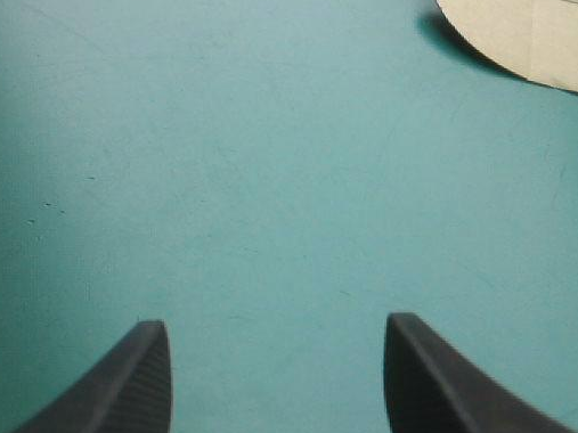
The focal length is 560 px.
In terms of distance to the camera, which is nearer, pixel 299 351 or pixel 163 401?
pixel 163 401

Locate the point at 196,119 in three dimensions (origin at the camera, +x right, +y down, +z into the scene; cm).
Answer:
(-6.0, -6.3, 36.3)

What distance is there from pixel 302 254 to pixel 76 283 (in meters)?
0.12

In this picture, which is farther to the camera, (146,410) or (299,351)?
(299,351)

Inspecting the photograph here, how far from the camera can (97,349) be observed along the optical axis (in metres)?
0.27

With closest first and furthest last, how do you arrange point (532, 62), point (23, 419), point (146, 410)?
point (146, 410) < point (23, 419) < point (532, 62)

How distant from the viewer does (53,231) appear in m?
0.31

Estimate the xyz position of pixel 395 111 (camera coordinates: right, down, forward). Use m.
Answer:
(0.072, -0.072, 0.384)

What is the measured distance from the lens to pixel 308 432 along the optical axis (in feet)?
0.85

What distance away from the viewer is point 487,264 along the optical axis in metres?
0.32

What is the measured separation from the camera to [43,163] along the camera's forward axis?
1.087 ft

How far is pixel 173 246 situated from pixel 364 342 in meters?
0.11

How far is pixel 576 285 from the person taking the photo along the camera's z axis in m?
0.32

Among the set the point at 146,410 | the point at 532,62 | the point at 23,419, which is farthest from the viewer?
the point at 532,62

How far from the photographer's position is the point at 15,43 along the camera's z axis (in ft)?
1.27

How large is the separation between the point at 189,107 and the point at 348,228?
0.13 meters

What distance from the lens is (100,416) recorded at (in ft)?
0.26

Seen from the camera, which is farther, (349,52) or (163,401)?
(349,52)

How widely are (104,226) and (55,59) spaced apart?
0.475 feet

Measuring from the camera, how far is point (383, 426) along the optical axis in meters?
0.27

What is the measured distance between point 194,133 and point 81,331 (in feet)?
0.46

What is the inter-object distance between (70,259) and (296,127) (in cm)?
16.2

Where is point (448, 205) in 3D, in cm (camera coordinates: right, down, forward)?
(9.5, -0.7, 34.2)
